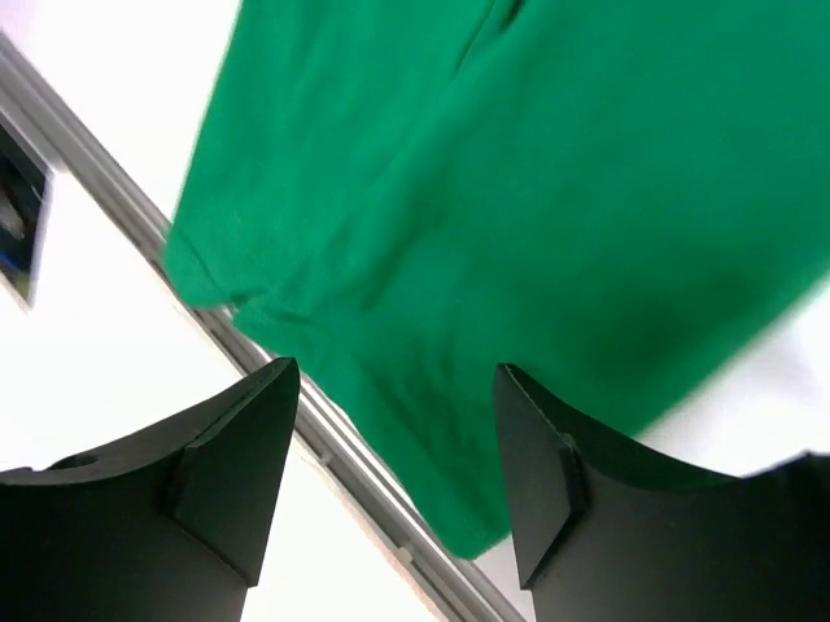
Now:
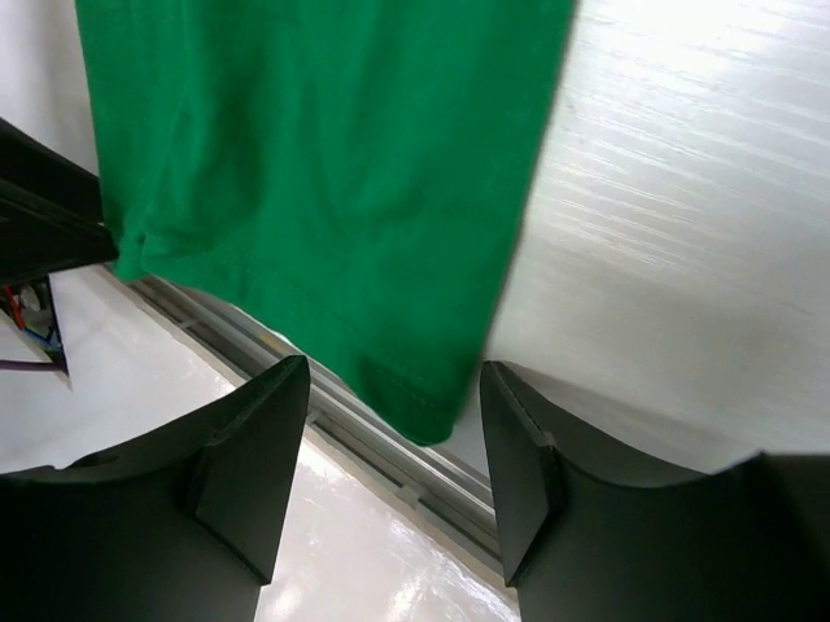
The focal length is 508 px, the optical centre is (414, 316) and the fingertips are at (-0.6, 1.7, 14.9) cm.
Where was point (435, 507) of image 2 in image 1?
[428, 577]
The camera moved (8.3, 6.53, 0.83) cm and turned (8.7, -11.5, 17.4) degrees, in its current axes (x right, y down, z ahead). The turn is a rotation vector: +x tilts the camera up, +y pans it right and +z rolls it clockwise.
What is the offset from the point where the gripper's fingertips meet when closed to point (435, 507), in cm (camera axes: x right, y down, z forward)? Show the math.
Match in image 1: (428, 577)
Lens distortion: small
Without the rotation = (428, 577) rotated by (-8.7, 11.5, -17.4) degrees = (640, 662)
Parallax in x = 640 - 435 = 205 px
Pixels from centre = 640 - 414 = 226 px
Depth = (focal length × move right - pixels from centre × move ahead) / parallax = (508 × 8.3 - 226 × 0.83) / 205 = (4216.4 - 187.58) / 205 = 4028.82 / 205 = 19.7 cm
Right of the camera = (x - centre x) × depth / focal length = (435 - 414) × 19.7 / 508 = 0.8 cm
Down from the camera = (y - centre y) × depth / focal length = (507 - 316) × 19.7 / 508 = 7.4 cm
Offset = (right, down, depth) - fingertips = (0.8, 7.4, 19.7) - (-0.6, 1.7, 14.9) = (1.4, 5.7, 4.8) cm
Would the fingertips close on that exact spot? no
